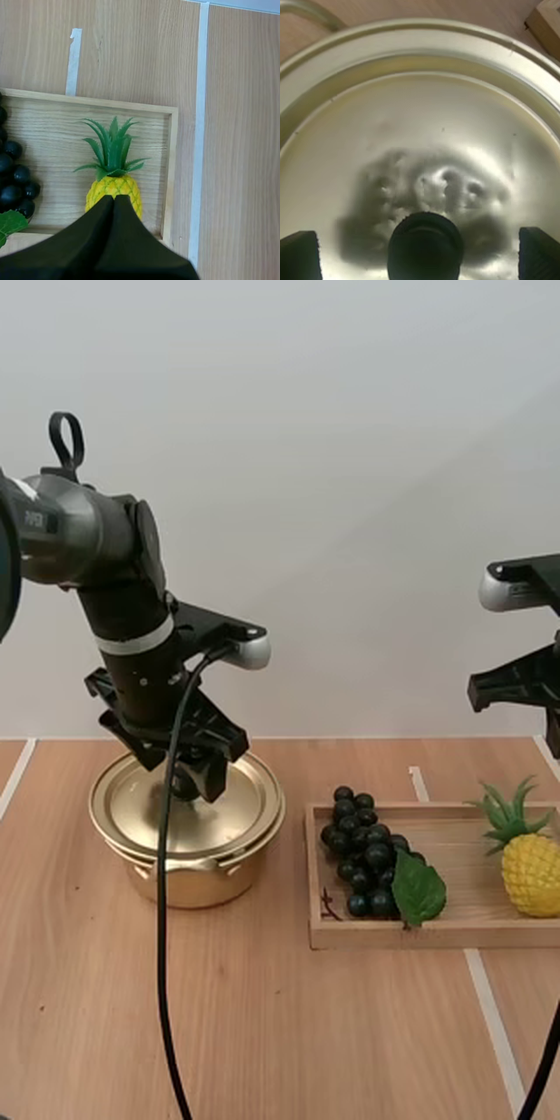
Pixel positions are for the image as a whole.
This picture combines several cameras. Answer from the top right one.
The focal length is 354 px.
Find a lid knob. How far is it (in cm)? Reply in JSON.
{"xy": [427, 261], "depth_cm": 11.2}
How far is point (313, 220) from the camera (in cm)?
13.6
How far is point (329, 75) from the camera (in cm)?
12.8
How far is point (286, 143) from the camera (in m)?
0.13
